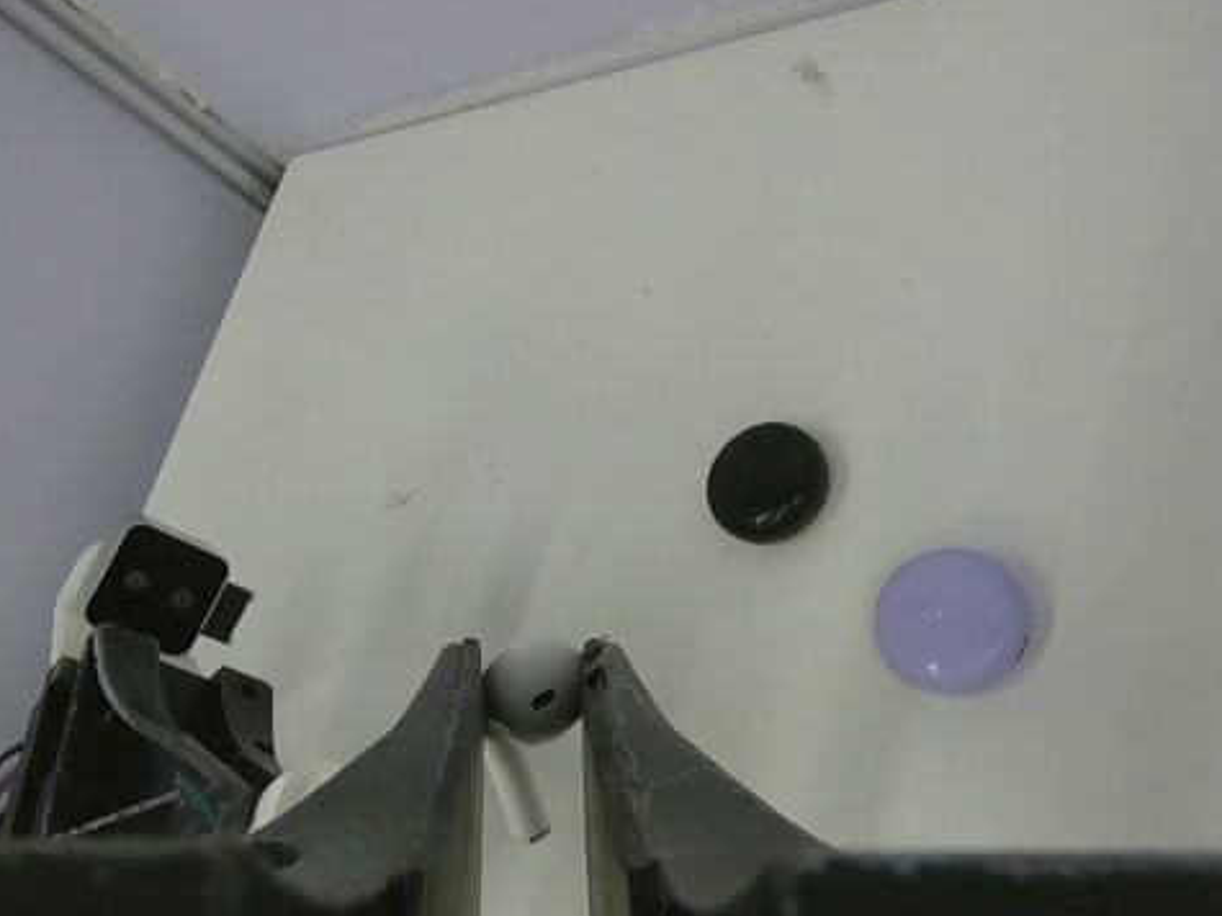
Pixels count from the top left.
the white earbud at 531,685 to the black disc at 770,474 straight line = 27 cm.
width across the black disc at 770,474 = 5 cm.
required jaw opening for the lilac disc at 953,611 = 5 cm.
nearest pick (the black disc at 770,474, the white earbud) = The white earbud.
